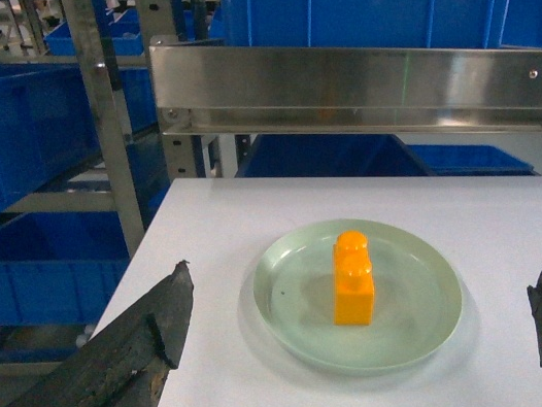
Q: Need the left-right offset of the plate wrt the fingertips.
A: For the plate: 0.076 meters to the right.
Q: How far is the yellow block from my fingertips?
A: My estimate: 0.226 meters.
Q: Does the TCP fall short of the plate after 0.4 meters along its heading? Return a boolean.
A: False
Q: In the gripper's own frame, where vertically is the plate compared with the gripper's line of pointing?
A: Moving 0.196 meters down aligns it.
